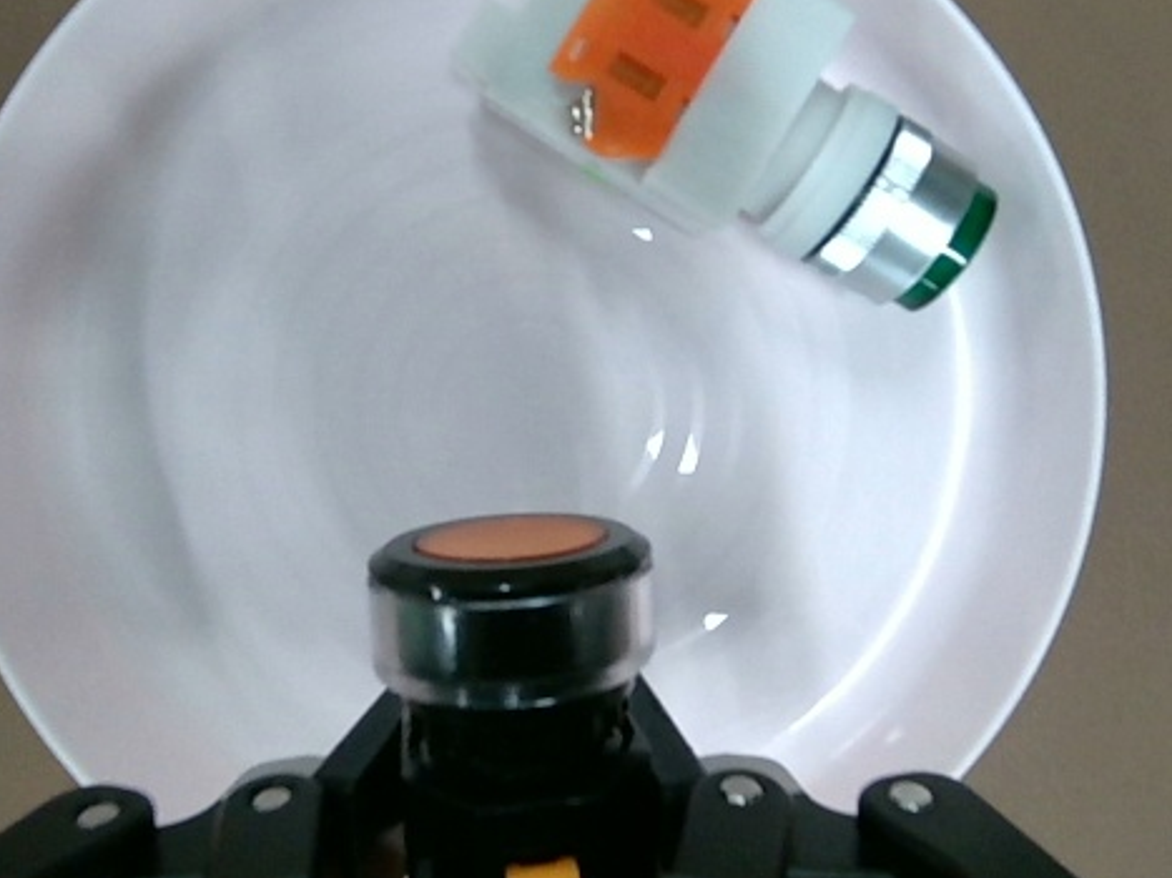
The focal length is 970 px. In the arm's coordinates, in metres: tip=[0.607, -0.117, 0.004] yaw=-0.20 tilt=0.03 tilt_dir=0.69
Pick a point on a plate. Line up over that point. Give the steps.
Plate: pixel (104, 377)
Where the gripper would land: (521, 710)
Error right in the image ≈ -0.070 m
Error up in the image ≈ 0.057 m
Image right, in the arm's axes = (cos(yaw), sin(yaw)) = (cos(-0.20), sin(-0.20)) = (0.980, -0.199)
Image up, in the arm's axes = (-sin(yaw), cos(yaw)) = (0.199, 0.980)
Move = error right × image right + error up × image up = -0.070 × (0.980, -0.199) + 0.057 × (0.199, 0.980) = (-0.057, 0.070) m
New position = tip + move = (0.607, -0.117) + (-0.057, 0.070) = (0.550, -0.047) m
Distance to move = √((-0.057)² + 0.070²) = 0.090 m
Lined up before moving (within 0.02 m)? 0.090 ≥ 0.02, so no
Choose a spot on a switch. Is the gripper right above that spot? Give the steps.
Switch: pixel (510, 618)
Where the gripper would land: (521, 710)
Error right in the image ≈ 0.002 m
Error up in the image ≈ 0.036 m
Image right, in the arm's axes = (cos(yaw), sin(yaw)) = (cos(-0.20), sin(-0.20)) = (0.980, -0.199)
Image up, in the arm's axes = (-sin(yaw), cos(yaw)) = (0.199, 0.980)
Move = error right × image right + error up × image up = 0.002 × (0.980, -0.199) + 0.036 × (0.199, 0.980) = (0.009, 0.035) m
New position = tip + move = (0.607, -0.117) + (0.009, 0.035) = (0.616, -0.082) m
Distance to move = √(0.009² + 0.035²) = 0.036 m
Lined up (within 0.02 m)? 0.036 ≥ 0.02, so no
